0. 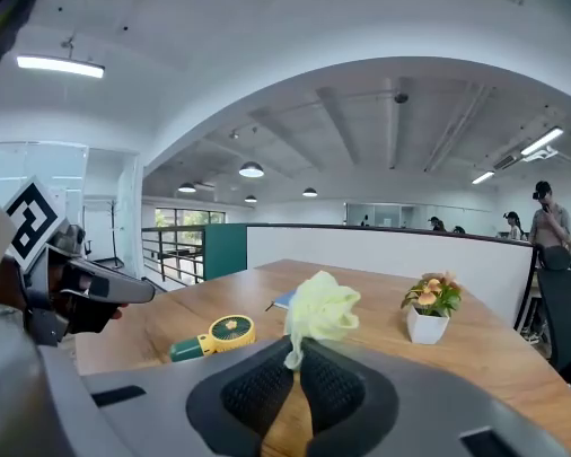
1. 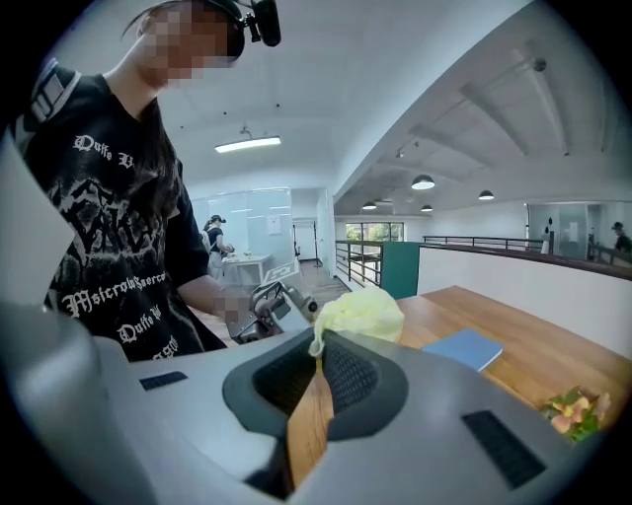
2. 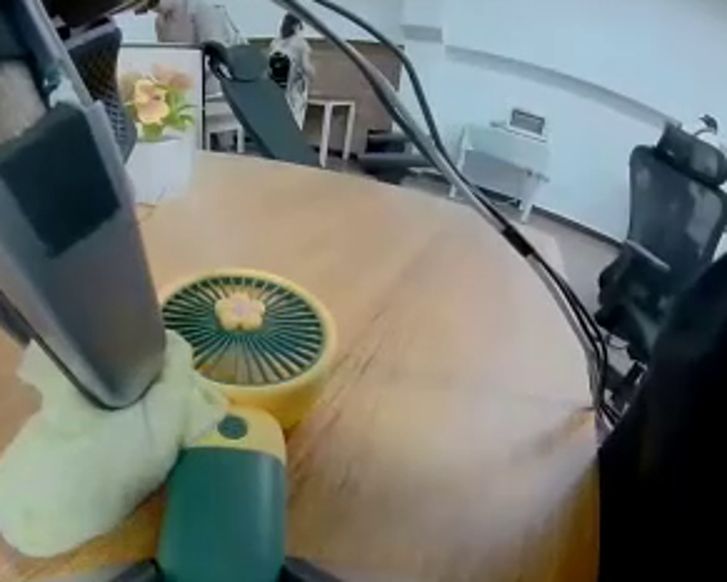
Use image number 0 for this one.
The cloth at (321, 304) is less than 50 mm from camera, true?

No

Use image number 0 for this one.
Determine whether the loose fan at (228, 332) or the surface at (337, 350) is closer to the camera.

surface at (337, 350)

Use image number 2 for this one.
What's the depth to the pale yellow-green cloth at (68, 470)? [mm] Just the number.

71

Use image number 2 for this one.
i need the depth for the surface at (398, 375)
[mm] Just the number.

208

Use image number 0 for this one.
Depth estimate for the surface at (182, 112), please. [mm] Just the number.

2178

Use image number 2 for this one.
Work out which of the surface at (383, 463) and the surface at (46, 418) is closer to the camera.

surface at (46, 418)

